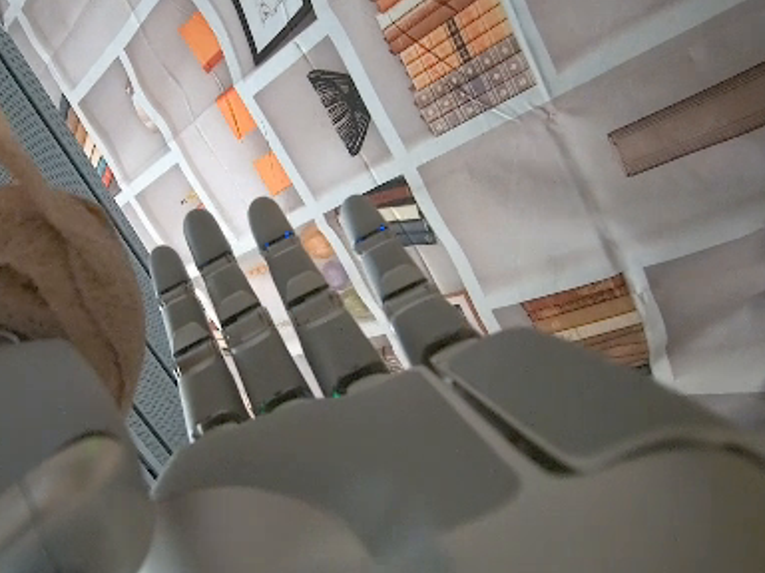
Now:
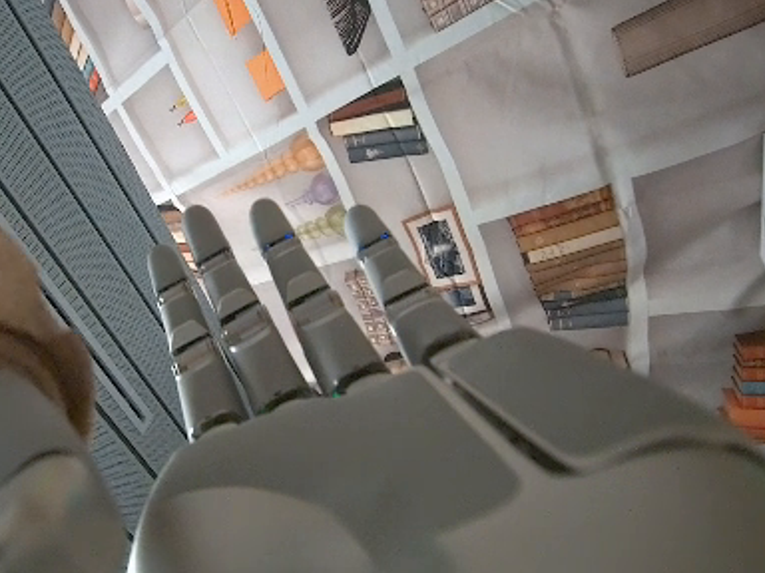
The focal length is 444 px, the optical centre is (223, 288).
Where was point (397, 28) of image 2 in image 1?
[397, 133]
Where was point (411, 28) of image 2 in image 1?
[411, 133]
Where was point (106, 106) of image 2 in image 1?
[119, 199]
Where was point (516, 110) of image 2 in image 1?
[521, 205]
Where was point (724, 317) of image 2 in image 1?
[755, 399]
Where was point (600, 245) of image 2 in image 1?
[620, 329]
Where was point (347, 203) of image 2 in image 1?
[358, 286]
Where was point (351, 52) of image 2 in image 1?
[354, 154]
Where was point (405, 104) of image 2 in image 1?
[410, 200]
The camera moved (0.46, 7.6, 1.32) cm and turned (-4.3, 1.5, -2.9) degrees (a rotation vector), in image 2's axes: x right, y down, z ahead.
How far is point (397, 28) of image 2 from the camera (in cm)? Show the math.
Match in image 1: (397, 133)
Lens distortion: small, but non-square pixels can throw off triangulation
Depth ≈ 52.2 cm
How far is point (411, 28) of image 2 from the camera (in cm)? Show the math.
Match in image 1: (411, 133)
Lens distortion: small, but non-square pixels can throw off triangulation
Depth ≈ 51.5 cm
